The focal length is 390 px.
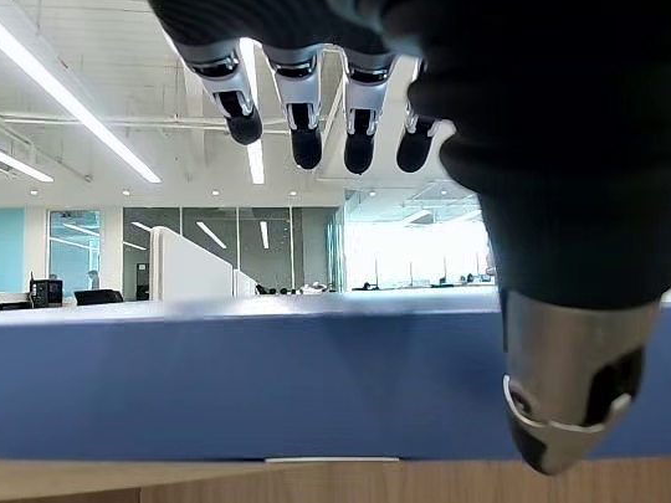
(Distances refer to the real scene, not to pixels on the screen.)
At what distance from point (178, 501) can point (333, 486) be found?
18.2cm

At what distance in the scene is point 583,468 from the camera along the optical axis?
1.768ft

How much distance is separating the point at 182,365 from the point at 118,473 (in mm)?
67

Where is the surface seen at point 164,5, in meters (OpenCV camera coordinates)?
(-0.036, -0.052, 0.082)

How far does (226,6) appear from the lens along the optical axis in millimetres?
79

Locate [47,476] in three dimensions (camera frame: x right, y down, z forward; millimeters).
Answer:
(-92, 72, 122)

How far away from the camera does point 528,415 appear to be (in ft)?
0.261

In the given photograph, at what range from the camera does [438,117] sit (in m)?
0.070

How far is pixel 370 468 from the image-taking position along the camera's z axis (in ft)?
1.597

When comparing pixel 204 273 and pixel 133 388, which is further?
pixel 204 273

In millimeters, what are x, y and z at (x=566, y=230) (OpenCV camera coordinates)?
(32, -3, 54)

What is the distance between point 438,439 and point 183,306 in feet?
0.291

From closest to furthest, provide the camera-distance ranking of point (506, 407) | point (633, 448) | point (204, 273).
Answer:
point (506, 407) → point (633, 448) → point (204, 273)

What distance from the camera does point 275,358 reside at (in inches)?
3.98

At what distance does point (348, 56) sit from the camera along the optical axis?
0.414ft

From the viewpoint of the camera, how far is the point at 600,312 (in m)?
0.059

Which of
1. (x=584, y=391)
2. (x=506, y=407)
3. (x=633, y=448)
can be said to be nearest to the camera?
(x=584, y=391)

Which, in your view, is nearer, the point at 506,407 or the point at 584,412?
the point at 584,412

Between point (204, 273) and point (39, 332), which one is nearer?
point (39, 332)

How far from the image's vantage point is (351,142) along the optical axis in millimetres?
196

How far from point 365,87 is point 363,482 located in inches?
19.04

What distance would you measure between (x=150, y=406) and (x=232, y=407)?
0.83 inches

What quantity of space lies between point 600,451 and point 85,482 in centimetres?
16.2
